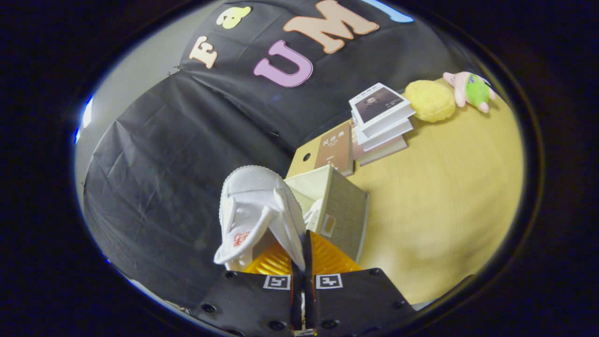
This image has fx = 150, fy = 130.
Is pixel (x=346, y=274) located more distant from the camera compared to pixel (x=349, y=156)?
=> No.
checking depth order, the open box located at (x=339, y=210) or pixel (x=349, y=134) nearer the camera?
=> The open box located at (x=339, y=210).
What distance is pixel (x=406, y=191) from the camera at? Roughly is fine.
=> Roughly 30 cm.
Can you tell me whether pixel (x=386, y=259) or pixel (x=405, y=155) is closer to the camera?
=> Pixel (x=386, y=259).
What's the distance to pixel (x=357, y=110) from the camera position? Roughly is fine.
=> Roughly 47 cm.
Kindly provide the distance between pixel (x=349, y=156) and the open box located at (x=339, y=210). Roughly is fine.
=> Roughly 27 cm.
